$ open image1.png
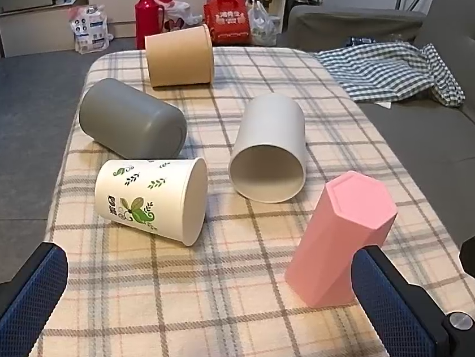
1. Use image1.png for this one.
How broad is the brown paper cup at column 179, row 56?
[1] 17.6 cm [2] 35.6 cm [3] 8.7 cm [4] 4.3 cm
3
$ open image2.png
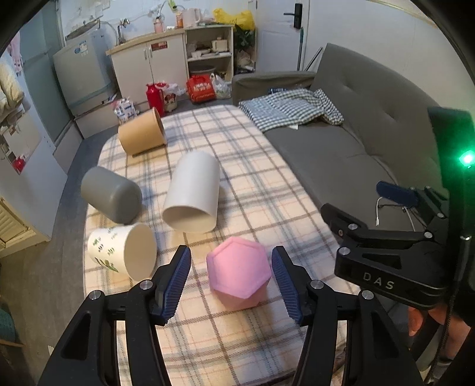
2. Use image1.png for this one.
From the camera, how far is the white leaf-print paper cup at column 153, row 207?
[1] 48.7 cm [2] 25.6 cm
2
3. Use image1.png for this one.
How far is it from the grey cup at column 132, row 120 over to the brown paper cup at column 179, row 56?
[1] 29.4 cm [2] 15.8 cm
2
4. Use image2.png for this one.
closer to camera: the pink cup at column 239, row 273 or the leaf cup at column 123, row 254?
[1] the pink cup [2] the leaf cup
1
